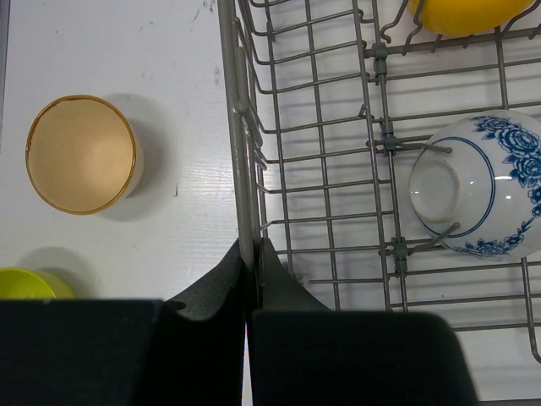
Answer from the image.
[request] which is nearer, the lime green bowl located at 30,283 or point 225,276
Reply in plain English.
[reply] Between the lime green bowl located at 30,283 and point 225,276, the one closer to the camera is point 225,276.
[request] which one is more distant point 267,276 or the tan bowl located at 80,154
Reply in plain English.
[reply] Of the two, point 267,276 and the tan bowl located at 80,154, the farther is the tan bowl located at 80,154.
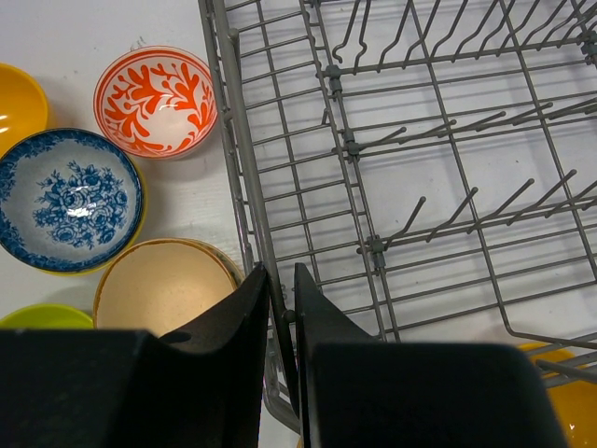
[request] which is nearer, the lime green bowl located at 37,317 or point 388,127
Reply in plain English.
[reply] Between the lime green bowl located at 37,317 and point 388,127, the one closer to the camera is the lime green bowl located at 37,317.
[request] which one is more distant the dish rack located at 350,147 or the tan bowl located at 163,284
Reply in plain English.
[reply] Of the two, the dish rack located at 350,147 and the tan bowl located at 163,284, the farther is the dish rack.
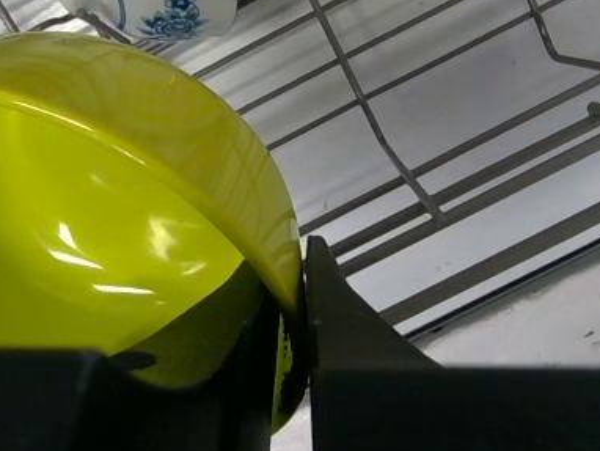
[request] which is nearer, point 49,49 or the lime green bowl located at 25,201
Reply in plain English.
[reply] Between point 49,49 and the lime green bowl located at 25,201, the one closer to the camera is point 49,49.
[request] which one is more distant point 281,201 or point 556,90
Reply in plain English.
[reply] Of the two, point 281,201 and point 556,90, the farther is point 556,90.
